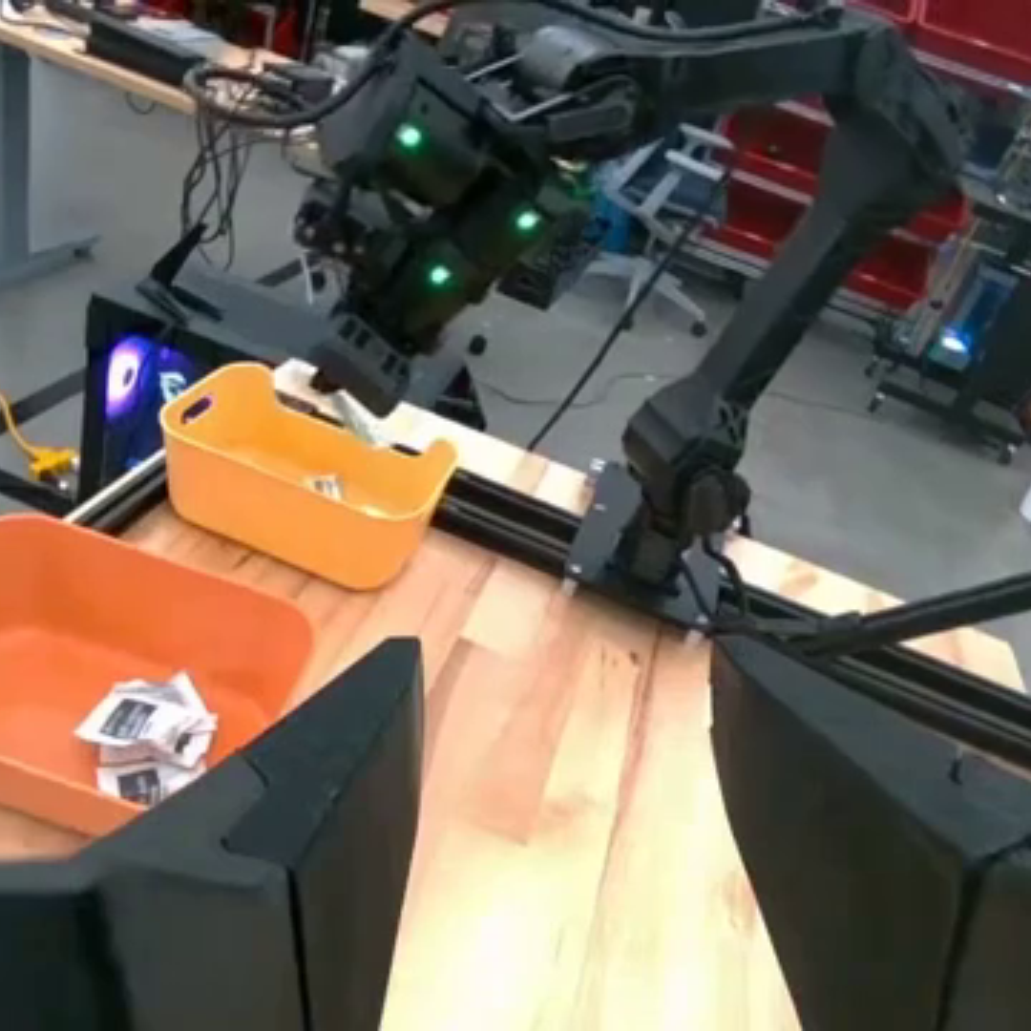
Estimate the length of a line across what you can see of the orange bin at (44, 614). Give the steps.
True span ≈ 15.2 cm
Edge pixels: (20, 808), (113, 543)
Span in the image = √((113 - 20)² + (808 - 543)²) = 281 px
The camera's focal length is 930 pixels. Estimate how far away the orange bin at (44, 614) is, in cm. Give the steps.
Distance = focal length · true span / span in the image = 930 · 15.2 / 281 = 50.3 cm
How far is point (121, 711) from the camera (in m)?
0.507
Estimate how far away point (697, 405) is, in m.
0.678
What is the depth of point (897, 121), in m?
0.556
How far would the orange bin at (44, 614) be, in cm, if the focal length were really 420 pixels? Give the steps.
Distance = focal length · true span / span in the image = 420 · 15.2 / 281 = 22.7 cm
